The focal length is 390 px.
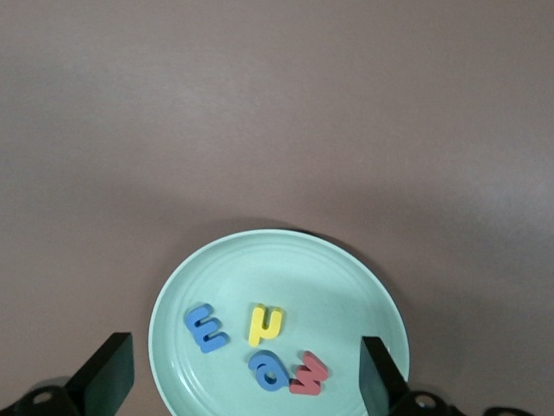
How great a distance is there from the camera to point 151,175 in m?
0.312

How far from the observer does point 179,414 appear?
30.9cm

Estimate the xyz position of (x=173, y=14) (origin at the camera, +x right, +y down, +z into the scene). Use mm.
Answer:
(-79, -148, 292)

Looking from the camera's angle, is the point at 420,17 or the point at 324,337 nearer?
the point at 420,17

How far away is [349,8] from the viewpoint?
0.908 feet

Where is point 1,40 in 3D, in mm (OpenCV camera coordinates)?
(-226, -138, 311)

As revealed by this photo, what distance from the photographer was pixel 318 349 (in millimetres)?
309

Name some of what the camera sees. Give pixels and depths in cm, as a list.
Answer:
- green plate (348, 276): 29.4 cm
- blue E-like letter (206, 327): 31.1 cm
- rounded blue letter (271, 371): 31.3 cm
- yellow hooked letter (265, 329): 30.4 cm

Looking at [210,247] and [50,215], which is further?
[50,215]

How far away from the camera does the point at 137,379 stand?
0.341m

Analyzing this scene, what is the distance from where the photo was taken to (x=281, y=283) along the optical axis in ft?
1.003

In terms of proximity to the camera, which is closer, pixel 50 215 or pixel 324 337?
pixel 324 337

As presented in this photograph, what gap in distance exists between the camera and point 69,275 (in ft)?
1.095

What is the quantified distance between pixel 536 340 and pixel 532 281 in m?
0.047

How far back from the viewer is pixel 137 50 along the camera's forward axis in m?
0.299

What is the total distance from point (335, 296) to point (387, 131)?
0.131m

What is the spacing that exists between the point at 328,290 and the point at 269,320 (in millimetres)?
55

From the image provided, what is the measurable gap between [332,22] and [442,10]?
76 mm
